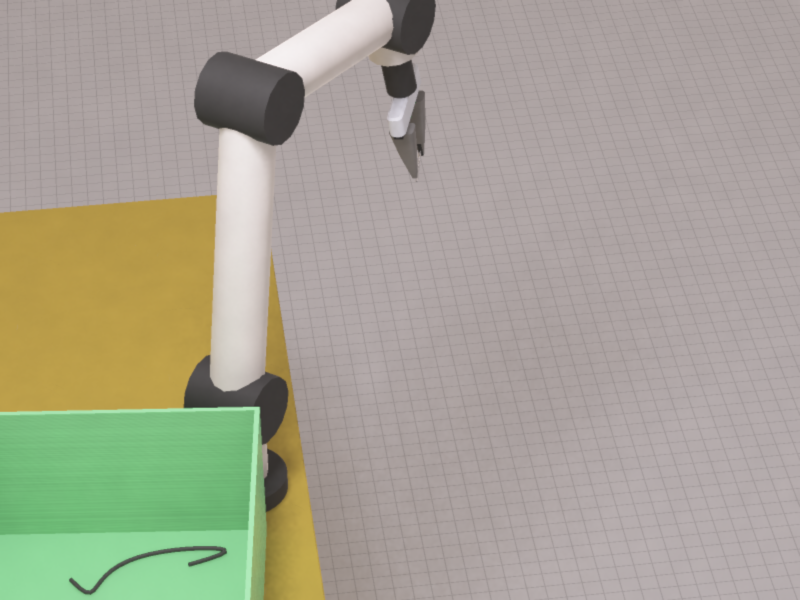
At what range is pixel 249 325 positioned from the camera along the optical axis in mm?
3710

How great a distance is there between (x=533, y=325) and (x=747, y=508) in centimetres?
70.1

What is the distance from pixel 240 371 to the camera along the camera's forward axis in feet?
12.27

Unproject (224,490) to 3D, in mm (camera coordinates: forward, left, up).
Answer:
(3782, 248, -269)

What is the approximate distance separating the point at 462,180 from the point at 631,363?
75.8cm

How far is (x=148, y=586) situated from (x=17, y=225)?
95.5 cm

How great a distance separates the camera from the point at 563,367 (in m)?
5.39

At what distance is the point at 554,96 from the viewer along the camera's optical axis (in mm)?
6240

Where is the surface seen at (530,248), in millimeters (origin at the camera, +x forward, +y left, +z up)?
(5734, -280, 110)

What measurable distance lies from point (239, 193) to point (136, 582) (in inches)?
22.57

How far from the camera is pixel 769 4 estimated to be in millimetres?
6576

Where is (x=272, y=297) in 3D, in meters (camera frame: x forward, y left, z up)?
(4.294, 0.205, 0.004)

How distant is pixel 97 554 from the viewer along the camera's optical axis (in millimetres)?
3787

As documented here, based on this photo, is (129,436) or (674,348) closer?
(129,436)

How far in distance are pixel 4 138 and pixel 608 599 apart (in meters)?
2.04

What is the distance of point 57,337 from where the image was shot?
13.830 feet

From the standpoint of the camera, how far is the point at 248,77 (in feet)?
11.63

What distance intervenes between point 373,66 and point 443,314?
1019 mm

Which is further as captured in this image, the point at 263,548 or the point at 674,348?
the point at 674,348

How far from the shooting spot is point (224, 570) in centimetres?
375.5

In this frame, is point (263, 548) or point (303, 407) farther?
point (303, 407)
